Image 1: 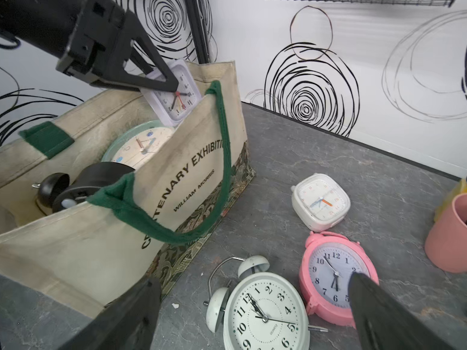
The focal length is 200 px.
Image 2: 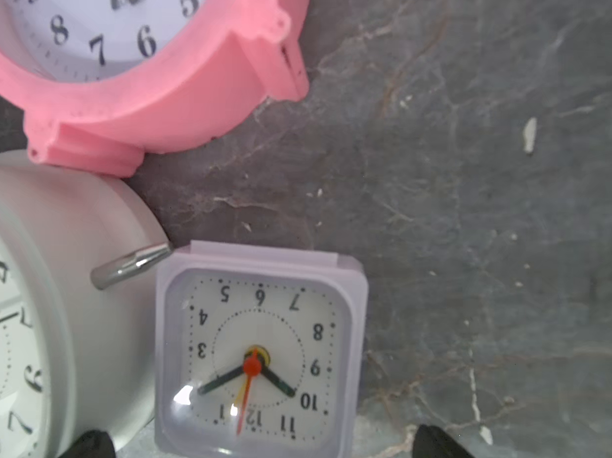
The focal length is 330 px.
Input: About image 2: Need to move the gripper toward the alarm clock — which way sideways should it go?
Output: Left.
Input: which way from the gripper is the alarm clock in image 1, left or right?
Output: Right.
